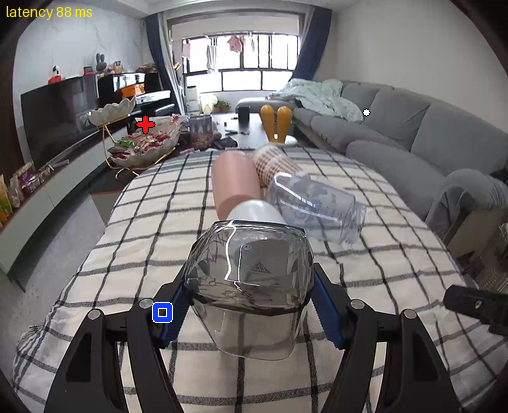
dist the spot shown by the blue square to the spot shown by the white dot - 220.5 cm
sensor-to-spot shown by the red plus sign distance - 68.1 cm
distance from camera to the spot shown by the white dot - 154.2 cm
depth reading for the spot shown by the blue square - 6.8 cm
